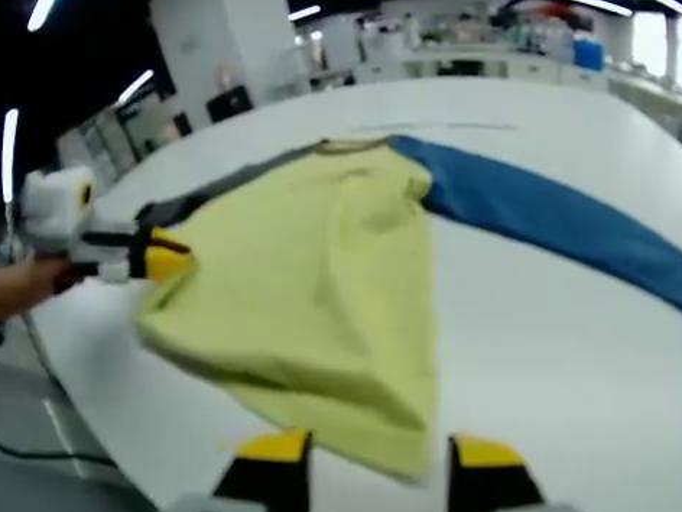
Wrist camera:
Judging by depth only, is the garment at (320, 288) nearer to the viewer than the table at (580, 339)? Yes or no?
no
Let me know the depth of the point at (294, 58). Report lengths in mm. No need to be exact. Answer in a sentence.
That's 2281 millimeters.
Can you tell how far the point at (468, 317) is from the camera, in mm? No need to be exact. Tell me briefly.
173 millimeters, roughly.
